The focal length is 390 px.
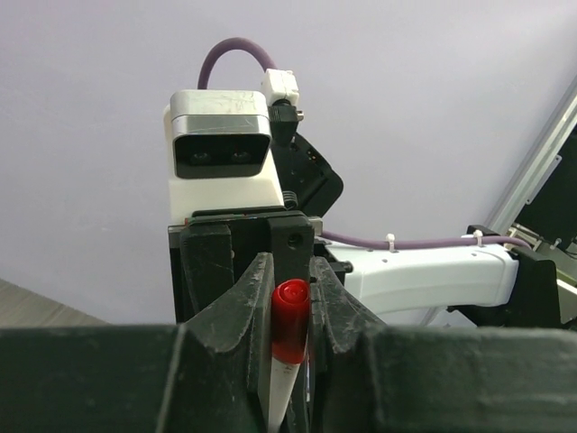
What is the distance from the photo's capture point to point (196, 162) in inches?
7.54

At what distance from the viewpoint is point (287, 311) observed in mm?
115

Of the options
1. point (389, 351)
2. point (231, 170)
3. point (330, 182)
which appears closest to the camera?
point (389, 351)

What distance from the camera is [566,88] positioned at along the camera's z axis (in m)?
0.633

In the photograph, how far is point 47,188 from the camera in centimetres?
62.0

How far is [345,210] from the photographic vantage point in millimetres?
656

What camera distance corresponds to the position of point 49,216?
0.629 metres

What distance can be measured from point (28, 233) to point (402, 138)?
24.71 inches

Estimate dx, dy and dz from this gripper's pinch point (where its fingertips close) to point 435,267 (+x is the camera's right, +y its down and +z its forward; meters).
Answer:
(0.125, 0.025, 0.180)

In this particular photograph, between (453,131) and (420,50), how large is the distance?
14.0 cm

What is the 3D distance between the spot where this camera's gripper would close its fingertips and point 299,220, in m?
0.051

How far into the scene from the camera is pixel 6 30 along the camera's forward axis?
56.9 centimetres

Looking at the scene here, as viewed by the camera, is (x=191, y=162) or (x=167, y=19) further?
(x=167, y=19)

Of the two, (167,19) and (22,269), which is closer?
(167,19)

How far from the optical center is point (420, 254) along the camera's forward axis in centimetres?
34.2

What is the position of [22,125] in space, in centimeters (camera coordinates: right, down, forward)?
(-40.7, -13.9, 59.8)

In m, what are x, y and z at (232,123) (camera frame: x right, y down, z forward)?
(-0.025, -0.042, 0.176)

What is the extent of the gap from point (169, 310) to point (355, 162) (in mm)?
405

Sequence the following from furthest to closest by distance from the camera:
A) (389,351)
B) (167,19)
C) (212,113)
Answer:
(167,19) > (212,113) > (389,351)

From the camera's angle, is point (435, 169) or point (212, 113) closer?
point (212, 113)

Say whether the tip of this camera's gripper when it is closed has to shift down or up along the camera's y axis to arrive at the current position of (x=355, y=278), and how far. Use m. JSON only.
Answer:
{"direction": "down", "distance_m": 0.029}

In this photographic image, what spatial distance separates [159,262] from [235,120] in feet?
1.745

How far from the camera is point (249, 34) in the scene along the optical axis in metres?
0.590

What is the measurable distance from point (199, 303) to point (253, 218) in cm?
4.8

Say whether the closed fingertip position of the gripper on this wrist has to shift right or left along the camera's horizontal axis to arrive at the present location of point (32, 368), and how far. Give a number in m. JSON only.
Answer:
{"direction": "left", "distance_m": 0.021}

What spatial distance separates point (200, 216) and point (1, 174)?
0.578 metres

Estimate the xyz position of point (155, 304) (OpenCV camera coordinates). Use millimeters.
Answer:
(-228, 151, 670)
